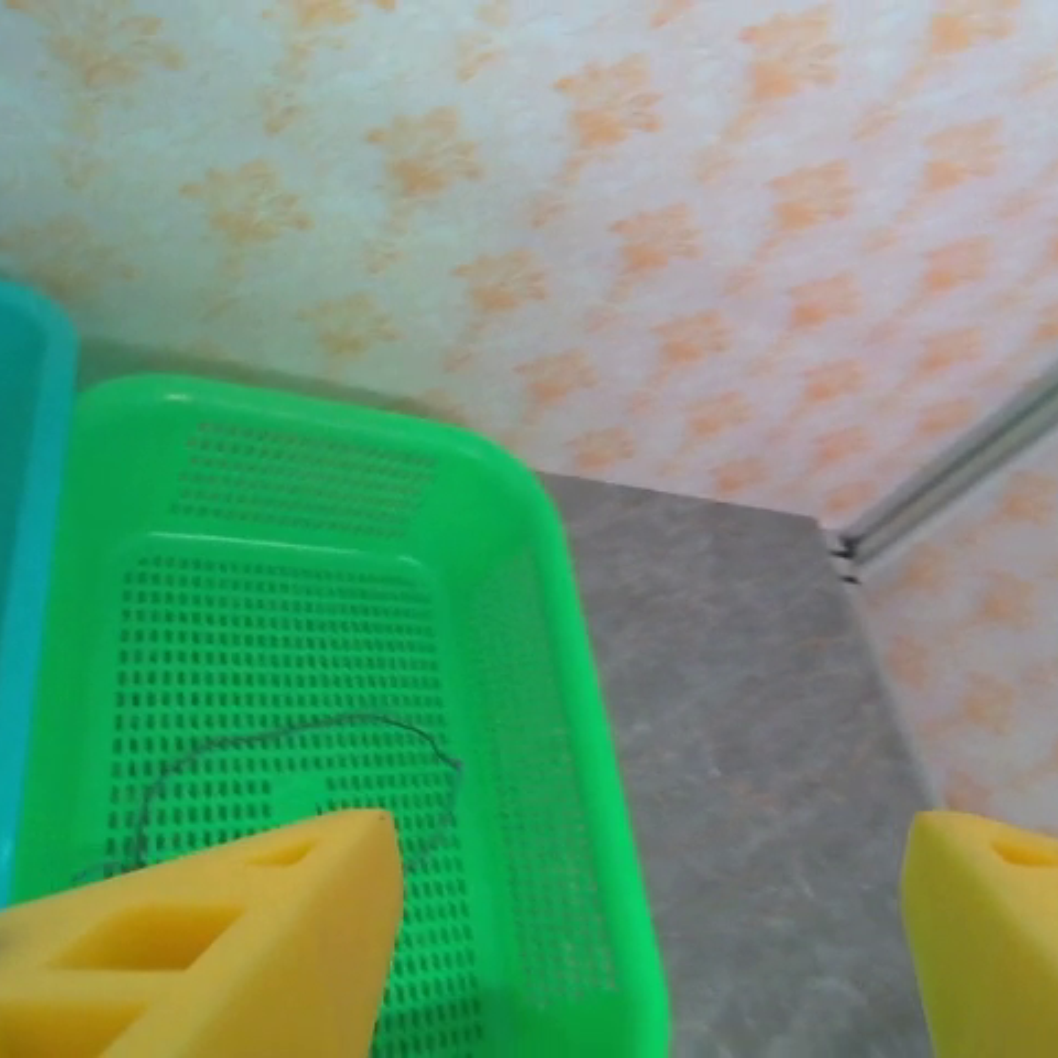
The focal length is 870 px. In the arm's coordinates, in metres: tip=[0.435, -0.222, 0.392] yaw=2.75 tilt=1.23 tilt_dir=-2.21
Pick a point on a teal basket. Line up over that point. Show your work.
Teal basket: at (12, 347)
Where the gripper would land: below the picture
Error right in the picture: about -0.159 m
Error up in the picture: about 0.284 m
Picture right, in the arm's axes = (cos(yaw), sin(yaw)) = (cos(2.75), sin(2.75)) = (-0.924, 0.382)
Picture up, in the arm's axes = (-sin(yaw), cos(yaw)) = (-0.382, -0.924)
Move = error right * picture right + error up * picture up = -0.159 * (-0.924, 0.382) + 0.284 * (-0.382, -0.924) = (0.038, -0.323) m
Target = tip + move = (0.435, -0.222) + (0.038, -0.323) = (0.473, -0.545) m
Distance to move = sqrt(0.038^2 + (-0.323)^2) = 0.325 m
Lined up to begin with (within 0.02 m)? 0.325 >= 0.02, so no
